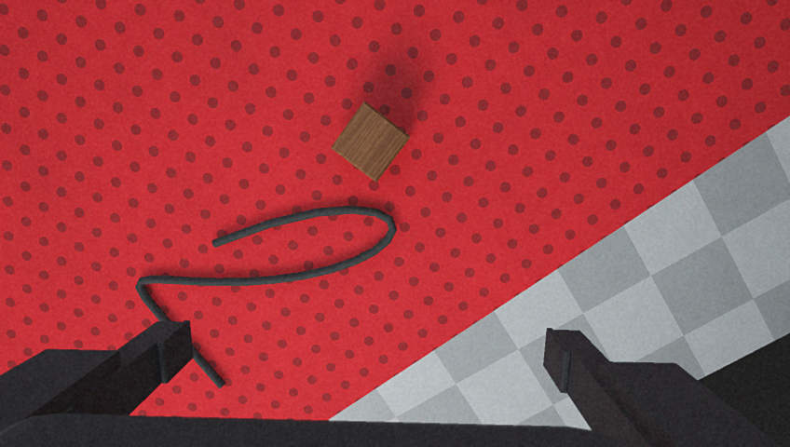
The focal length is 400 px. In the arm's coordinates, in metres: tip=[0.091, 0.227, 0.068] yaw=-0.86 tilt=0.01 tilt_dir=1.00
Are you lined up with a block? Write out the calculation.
Block: pixel (370, 142)
Going straight down, the gripper lands at: (386, 242)
Offset right in the picture ≈ -0.008 m
Offset up in the picture ≈ 0.062 m
Picture right, in the arm's axes = (cos(yaw), sin(yaw)) = (cos(-0.86), sin(-0.86)) = (0.652, -0.758)
Picture up, in the arm's axes = (-sin(yaw), cos(yaw)) = (0.758, 0.652)
Move = offset right · picture right + offset up · picture up = -0.008 · (0.652, -0.758) + 0.062 · (0.758, 0.652) = (0.042, 0.046) m
Target = tip + move = (0.091, 0.227) + (0.042, 0.046) = (0.133, 0.273) m
Distance to move = √(0.042² + 0.046²) = 0.062 m
Lined up (within 0.02 m)? 0.062 ≥ 0.02, so no
